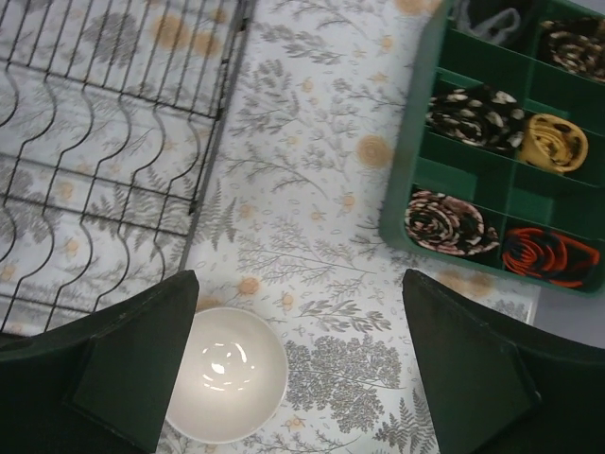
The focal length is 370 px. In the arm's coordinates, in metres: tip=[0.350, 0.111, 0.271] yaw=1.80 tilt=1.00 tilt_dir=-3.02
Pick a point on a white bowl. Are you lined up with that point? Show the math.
White bowl: at (225, 373)
Where the gripper would land if lowered vertically: (264, 275)
Offset right in the picture ~ -0.039 m
Offset up in the picture ~ -0.100 m
Picture right, in the arm's axes = (cos(yaw), sin(yaw)) = (cos(1.80), sin(1.80)) = (-0.227, 0.974)
Picture up, in the arm's axes = (-sin(yaw), cos(yaw)) = (-0.974, -0.227)
Move = offset right * picture right + offset up * picture up = -0.039 * (-0.227, 0.974) + (-0.100) * (-0.974, -0.227) = (0.106, -0.015) m
Goal = tip + move = (0.350, 0.111) + (0.106, -0.015) = (0.456, 0.096) m
Length of the move = sqrt(0.106**2 + (-0.015)**2) = 0.107 m
Lined up (within 0.02 m)? 0.107 >= 0.02, so no
